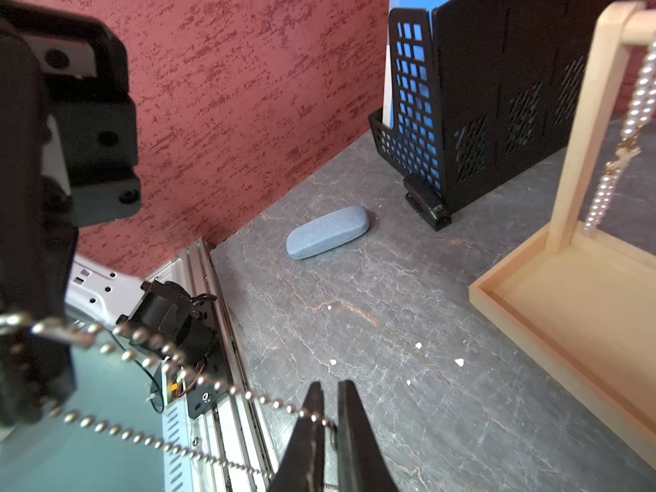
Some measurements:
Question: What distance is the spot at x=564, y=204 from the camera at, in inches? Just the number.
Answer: 11.7

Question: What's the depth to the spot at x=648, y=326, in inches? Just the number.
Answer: 10.8

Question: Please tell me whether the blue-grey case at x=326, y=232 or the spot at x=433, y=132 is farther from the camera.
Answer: blue-grey case at x=326, y=232

